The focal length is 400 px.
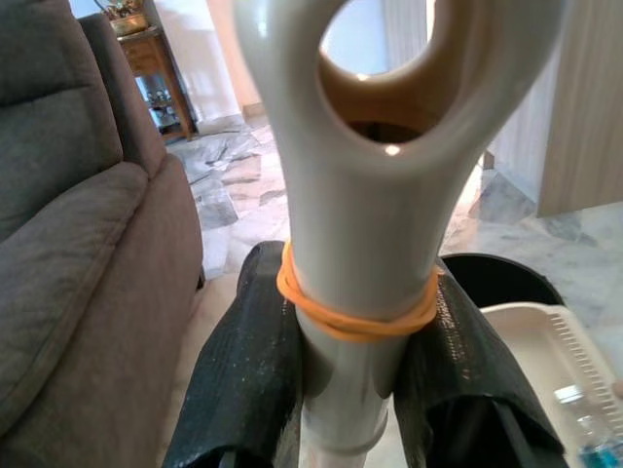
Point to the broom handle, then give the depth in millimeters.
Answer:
[370,224], 67 millimeters

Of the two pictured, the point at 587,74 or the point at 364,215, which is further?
the point at 587,74

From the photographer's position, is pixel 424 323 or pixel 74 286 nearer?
pixel 424 323

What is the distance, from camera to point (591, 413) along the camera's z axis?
20.64 inches

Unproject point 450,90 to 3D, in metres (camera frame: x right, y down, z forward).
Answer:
(0.023, -0.024, 0.067)

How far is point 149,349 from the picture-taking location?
0.86 metres

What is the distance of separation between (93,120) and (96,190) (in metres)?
0.18

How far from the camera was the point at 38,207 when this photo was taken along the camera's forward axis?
35.26 inches

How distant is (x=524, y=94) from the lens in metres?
0.07

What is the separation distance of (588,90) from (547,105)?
102mm

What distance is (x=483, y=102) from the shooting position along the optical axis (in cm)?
6.9

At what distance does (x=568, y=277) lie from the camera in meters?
1.11

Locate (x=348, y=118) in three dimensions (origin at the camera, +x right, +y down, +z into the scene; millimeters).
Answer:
(6, -21, 74)

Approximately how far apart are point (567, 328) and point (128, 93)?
3.592 ft

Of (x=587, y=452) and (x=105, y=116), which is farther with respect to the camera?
(x=105, y=116)

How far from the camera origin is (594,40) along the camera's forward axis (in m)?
1.04

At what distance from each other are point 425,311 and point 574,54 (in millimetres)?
1293

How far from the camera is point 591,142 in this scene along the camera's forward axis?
1.21 m
